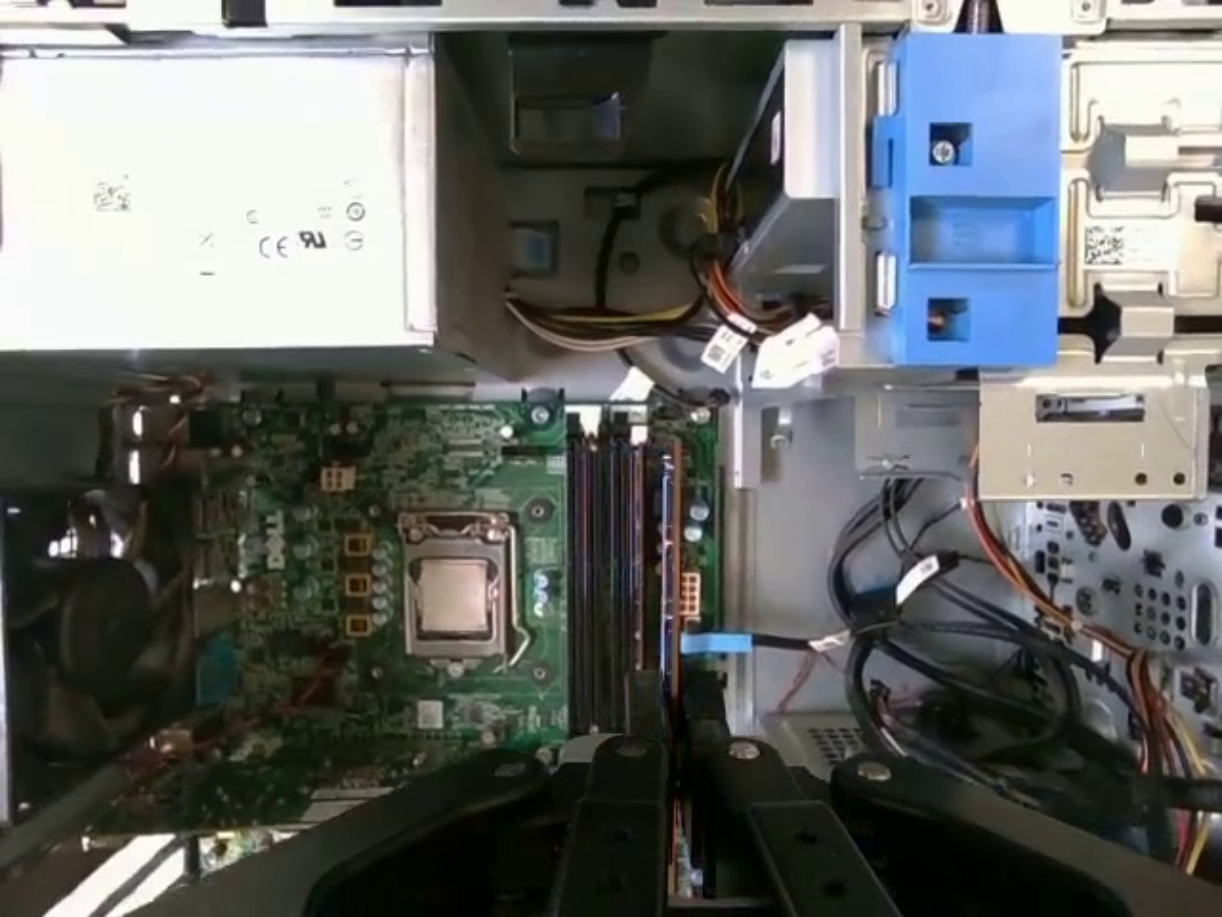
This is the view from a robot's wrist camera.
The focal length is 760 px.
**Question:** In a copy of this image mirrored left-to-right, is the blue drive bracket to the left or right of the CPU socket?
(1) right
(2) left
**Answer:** 2

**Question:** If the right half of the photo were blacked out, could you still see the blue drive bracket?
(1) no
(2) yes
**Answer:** 1

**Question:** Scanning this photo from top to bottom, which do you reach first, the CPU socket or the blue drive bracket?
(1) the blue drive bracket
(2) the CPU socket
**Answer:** 1

